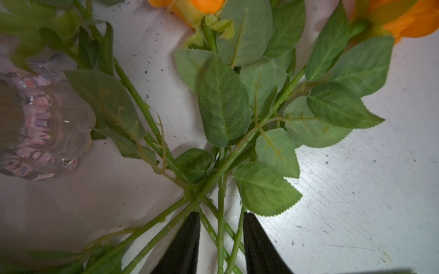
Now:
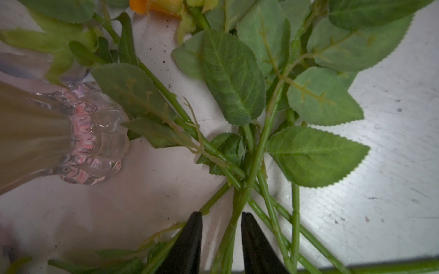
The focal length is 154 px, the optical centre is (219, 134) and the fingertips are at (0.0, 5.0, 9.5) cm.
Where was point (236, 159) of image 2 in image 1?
[203, 174]
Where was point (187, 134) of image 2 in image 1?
[152, 153]
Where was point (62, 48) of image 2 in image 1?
[32, 32]
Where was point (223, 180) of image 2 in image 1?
[181, 194]
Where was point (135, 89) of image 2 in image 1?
[107, 101]
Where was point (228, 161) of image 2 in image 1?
[188, 182]
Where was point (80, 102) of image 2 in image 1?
[41, 94]
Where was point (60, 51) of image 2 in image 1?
[29, 34]
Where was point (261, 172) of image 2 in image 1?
[221, 191]
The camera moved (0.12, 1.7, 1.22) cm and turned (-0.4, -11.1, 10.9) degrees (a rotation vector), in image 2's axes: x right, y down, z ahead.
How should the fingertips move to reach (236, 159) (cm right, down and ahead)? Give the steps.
Match in image 1: (203, 174)
Lens distortion: small, but non-square pixels can throw off triangulation
Depth by eye: about 11.3 cm
Right of the camera = (x - centre x) * depth / focal length = (236 - 219) * 11.3 / 154 = 1.2 cm
Down from the camera = (y - centre y) * depth / focal length = (159 - 134) * 11.3 / 154 = 1.8 cm
From the fingertips = (right, down, depth) - fingertips = (1.2, 1.8, 11.3) - (0.0, 5.0, 9.5) = (1.2, -3.2, 1.8) cm
Would the fingertips close on that exact spot? no
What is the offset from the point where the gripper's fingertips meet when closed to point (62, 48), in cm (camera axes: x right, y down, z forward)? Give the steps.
Match in image 1: (32, 32)
Lens distortion: small
Without the rotation = (32, 32) rotated by (0.4, 11.1, -10.9) degrees = (80, 78)
Parallax in y = 78 - 48 = 30 px
Pixels from centre = 78 - 134 = -56 px
Depth = (focal length * move down - pixels from centre * move ahead) / parallax = (154 * 1.7 - (-56) * 1.22) / 30 = (261.8 - (-68.32)) / 30 = 330.12 / 30 = 11.0 cm
Right of the camera: about -11.3 cm
Down from the camera: about -5.8 cm
From the fingertips = (right, down, depth) - fingertips = (-11.3, -5.8, 11.0) - (0.0, 5.0, 9.5) = (-11.3, -10.8, 1.5) cm
Would the fingertips close on that exact spot? no
